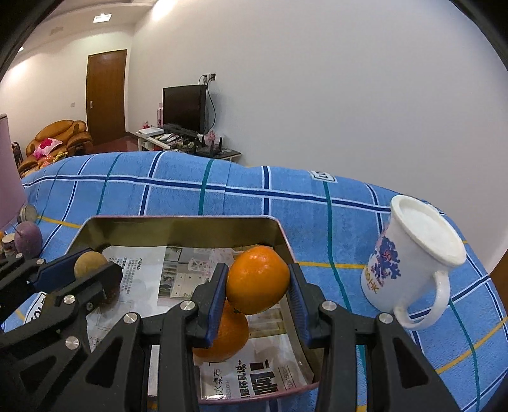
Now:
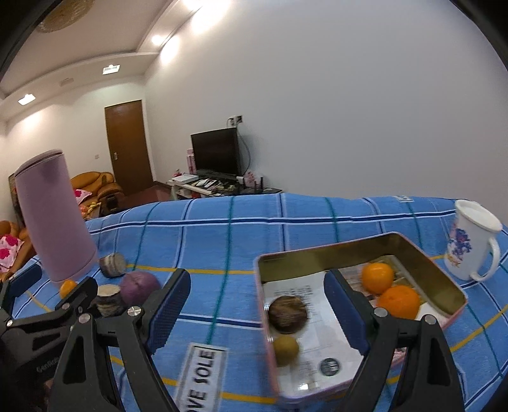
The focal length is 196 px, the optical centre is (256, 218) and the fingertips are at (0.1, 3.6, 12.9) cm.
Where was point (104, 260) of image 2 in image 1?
[20, 211]
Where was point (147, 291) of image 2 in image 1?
[26, 240]
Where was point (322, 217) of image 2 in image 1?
[191, 181]
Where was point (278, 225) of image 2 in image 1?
[143, 186]
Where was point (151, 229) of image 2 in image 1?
[57, 183]
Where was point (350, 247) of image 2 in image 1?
[202, 224]
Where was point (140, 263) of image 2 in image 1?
[45, 215]
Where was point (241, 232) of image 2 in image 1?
[113, 190]
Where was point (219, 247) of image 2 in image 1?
[94, 204]
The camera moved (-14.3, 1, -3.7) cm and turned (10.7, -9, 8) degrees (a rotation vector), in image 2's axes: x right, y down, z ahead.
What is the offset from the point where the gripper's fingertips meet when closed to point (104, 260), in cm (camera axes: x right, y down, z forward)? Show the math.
Match in image 1: (20, 211)
Lens distortion: too large to triangulate
Depth by eye ≈ 23.0 cm
Right of the camera ≈ -23.6 cm
Down from the camera ≈ 6.6 cm
From the fingertips = (right, down, depth) - fingertips = (-23.6, 6.6, 23.0) - (0.1, 3.6, 12.9) = (-23.7, 3.0, 10.1) cm
Is that point where the fingertips would close? no
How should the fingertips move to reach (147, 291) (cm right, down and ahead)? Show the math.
Match in image 1: (26, 240)
Lens distortion: too large to triangulate
Depth by eye ≈ 17.5 cm
Right of the camera ≈ -11.7 cm
Down from the camera ≈ 7.8 cm
From the fingertips = (right, down, depth) - fingertips = (-11.7, 7.8, 17.5) - (0.1, 3.6, 12.9) = (-11.8, 4.2, 4.6) cm
Is that point where the fingertips would close? no
